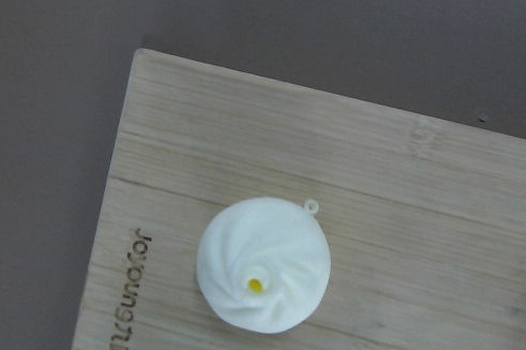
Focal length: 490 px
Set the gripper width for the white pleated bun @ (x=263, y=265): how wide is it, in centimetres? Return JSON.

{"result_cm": 5.8}

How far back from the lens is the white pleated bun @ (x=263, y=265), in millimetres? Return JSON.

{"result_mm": 200}

